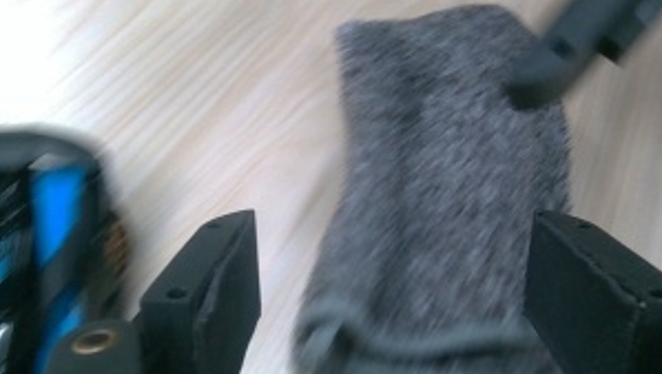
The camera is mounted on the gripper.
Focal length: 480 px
Operator: Depth estimate for pixel <5, 359>, please. I need it in centimeters.
Robot: Looks like 12.0 cm.
Operator: am i right that pixel <590, 337> is further from camera than pixel <38, 271>
Robot: no
Operator: Give an estimate of the distance between pixel <204, 162> and pixel <605, 222>. I need it in centimeters.
Robot: Roughly 15.9 cm in a straight line.
Operator: Quick one: depth of pixel <65, 36> in centimeters?
Robot: That's 22.4 cm.
Operator: What depth does the camera see pixel <605, 222> at in centimeters?
Robot: The depth is 18.5 cm.
Operator: What distance is pixel <204, 162> from the camera at in centimeters?
Robot: Close to 19.0 cm.
